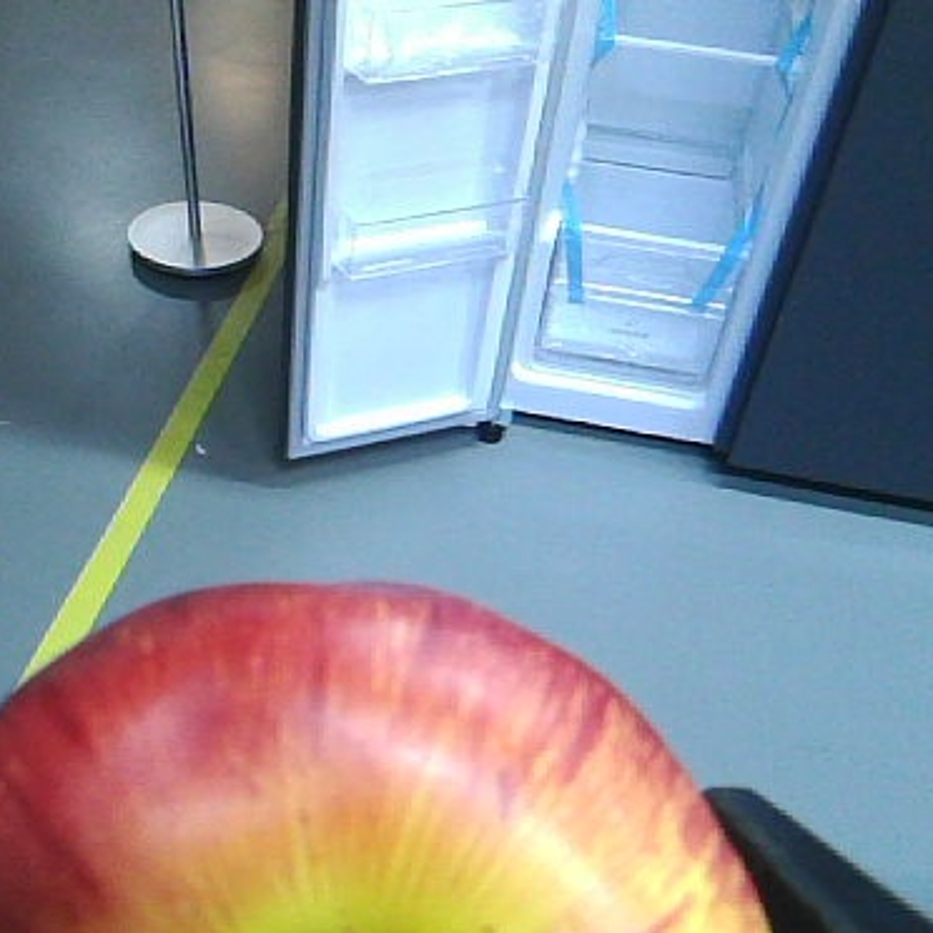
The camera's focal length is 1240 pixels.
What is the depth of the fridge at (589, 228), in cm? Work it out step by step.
Physical span ≈ 73.5 cm
Edge pixels: (294, 228), (791, 228)
Span in the image = 791 - 294 = 497 px
Distance = focal length * physical span / span in the image = 1240 * 73.5 / 497 = 183.4 cm
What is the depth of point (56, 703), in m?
0.09
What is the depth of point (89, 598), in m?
1.77
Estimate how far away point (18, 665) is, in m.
1.67
